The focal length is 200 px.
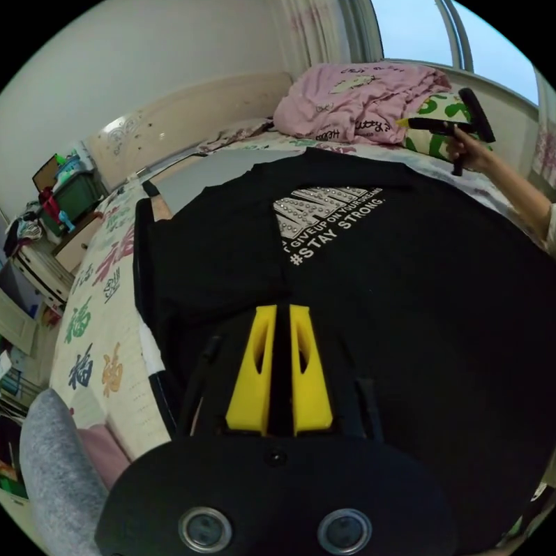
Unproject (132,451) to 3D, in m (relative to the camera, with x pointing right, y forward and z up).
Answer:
(-0.175, 0.128, -0.194)

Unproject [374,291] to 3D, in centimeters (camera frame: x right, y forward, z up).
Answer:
(10.8, 20.1, -1.3)

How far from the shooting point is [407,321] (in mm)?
171

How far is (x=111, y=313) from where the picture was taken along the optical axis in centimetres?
27.8

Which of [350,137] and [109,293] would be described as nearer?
[109,293]

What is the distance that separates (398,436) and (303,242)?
0.25 meters

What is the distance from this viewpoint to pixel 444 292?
7.13 inches

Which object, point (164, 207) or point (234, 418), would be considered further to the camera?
point (164, 207)

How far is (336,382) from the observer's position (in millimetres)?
68

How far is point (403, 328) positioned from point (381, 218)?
195mm

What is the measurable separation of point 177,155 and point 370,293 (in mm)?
2036

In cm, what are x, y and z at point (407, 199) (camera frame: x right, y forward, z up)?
(24.8, 31.7, 15.8)

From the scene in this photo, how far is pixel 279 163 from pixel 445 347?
0.60 meters

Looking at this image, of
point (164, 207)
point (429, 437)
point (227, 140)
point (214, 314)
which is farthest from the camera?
point (227, 140)

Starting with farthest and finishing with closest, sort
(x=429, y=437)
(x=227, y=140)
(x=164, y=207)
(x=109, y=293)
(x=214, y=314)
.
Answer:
(x=227, y=140) → (x=164, y=207) → (x=109, y=293) → (x=214, y=314) → (x=429, y=437)

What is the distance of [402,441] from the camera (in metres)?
0.10

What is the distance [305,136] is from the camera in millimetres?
935

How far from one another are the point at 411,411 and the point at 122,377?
334 mm

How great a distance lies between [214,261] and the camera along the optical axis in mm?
274

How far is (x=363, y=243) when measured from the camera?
256 mm

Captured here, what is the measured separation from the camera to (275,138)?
1071 mm

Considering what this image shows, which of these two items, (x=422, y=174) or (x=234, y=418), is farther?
(x=422, y=174)

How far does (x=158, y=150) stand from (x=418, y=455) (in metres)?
2.31
